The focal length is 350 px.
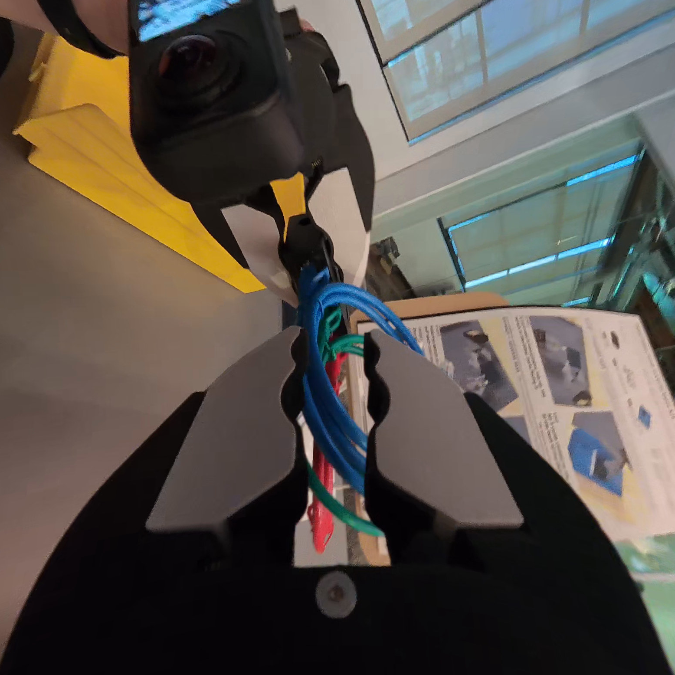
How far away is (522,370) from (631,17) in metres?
3.631

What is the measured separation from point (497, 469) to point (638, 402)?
0.524m

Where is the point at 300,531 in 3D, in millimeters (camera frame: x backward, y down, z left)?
(-488, 281, 51)

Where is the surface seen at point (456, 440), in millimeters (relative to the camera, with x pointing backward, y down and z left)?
(-79, 24, -28)

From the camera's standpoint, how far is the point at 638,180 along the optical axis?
12.549ft

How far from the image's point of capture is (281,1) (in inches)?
90.53

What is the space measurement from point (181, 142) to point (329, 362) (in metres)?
0.136

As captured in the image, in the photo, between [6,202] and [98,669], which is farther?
[6,202]

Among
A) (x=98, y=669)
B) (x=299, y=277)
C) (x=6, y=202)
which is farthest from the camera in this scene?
(x=6, y=202)

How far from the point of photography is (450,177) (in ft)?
10.508

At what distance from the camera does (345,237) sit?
20.9 cm

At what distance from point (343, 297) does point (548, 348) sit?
1.232 ft

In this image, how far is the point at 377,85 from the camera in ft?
9.141

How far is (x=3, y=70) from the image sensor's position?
11.79 inches

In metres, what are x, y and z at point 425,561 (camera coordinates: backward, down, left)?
(-0.055, 0.037, -0.015)

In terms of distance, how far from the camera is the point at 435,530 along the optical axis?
62 millimetres

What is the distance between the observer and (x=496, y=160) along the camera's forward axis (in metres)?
3.039

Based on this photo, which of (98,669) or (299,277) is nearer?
(98,669)

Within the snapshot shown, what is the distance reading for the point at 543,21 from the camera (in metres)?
2.550

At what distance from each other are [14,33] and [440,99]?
132.02 inches

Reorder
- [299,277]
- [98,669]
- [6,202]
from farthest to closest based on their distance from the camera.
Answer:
1. [6,202]
2. [299,277]
3. [98,669]

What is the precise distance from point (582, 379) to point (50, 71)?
618 mm
